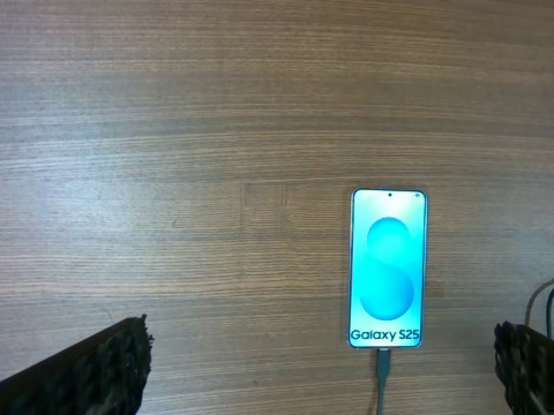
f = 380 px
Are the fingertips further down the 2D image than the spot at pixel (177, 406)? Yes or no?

No

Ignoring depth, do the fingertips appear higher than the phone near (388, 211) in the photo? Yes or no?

No

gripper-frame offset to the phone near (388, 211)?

Right by 5.3 cm / down by 8.2 cm / forward by 23.9 cm

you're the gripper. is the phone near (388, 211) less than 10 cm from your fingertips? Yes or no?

No

